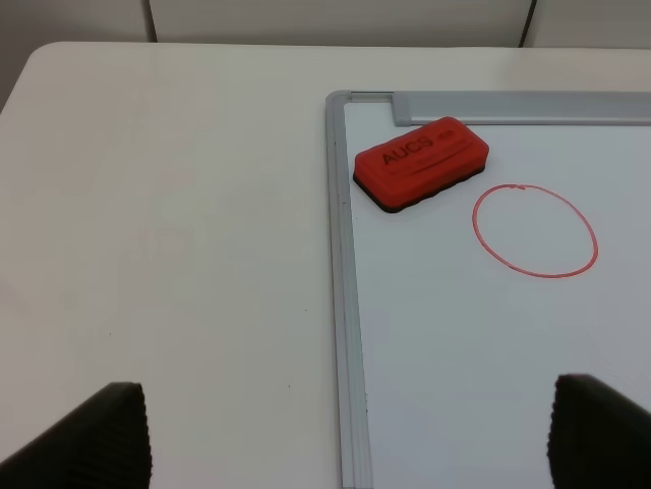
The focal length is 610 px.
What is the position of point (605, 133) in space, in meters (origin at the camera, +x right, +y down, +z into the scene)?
(0.249, -0.104, 0.566)

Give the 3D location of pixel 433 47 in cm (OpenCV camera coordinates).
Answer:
(10.8, -21.1, 65.4)

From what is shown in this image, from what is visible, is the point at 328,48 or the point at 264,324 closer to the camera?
the point at 264,324

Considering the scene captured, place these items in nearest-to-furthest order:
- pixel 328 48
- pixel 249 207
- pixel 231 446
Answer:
1. pixel 231 446
2. pixel 249 207
3. pixel 328 48

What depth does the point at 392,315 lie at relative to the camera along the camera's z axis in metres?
0.436

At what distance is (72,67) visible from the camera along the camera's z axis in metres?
0.608

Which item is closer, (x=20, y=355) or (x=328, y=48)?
(x=20, y=355)

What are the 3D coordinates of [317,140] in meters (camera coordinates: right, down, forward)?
(-0.012, -0.097, 0.555)

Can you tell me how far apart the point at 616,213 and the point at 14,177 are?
49.2 cm

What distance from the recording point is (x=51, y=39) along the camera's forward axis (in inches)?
25.48

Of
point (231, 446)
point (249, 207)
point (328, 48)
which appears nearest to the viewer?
point (231, 446)

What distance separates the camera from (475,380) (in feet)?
1.334

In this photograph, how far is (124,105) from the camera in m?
0.575

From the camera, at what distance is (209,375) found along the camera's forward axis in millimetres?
402

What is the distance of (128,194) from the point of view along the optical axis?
504 millimetres

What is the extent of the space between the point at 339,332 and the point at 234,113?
9.98 inches

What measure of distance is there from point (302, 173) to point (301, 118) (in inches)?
2.86

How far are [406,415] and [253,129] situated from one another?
11.66 inches

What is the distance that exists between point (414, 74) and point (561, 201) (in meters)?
0.204

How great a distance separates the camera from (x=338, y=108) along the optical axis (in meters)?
0.580

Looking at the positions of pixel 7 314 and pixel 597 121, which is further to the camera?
pixel 597 121

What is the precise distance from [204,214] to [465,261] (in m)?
0.207

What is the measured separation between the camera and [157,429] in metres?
0.377
